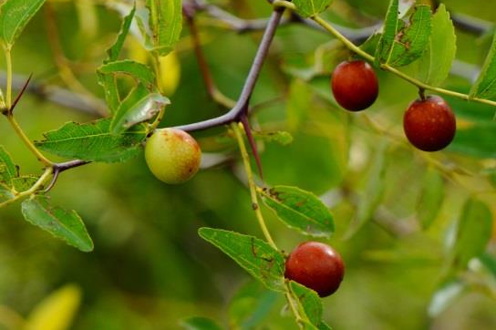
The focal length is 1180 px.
the green fruit seen at 172,155 physical width - 15 mm
the red fruit seen at 315,267 observed depth - 310 mm
the thorn seen at 252,143 overall length - 19 mm
breadth of the red fruit seen at 315,267 - 15 mm
measured depth of the thorn seen at 252,143 - 316 mm
d(the thorn seen at 252,143, the green fruit seen at 172,155) - 25 mm
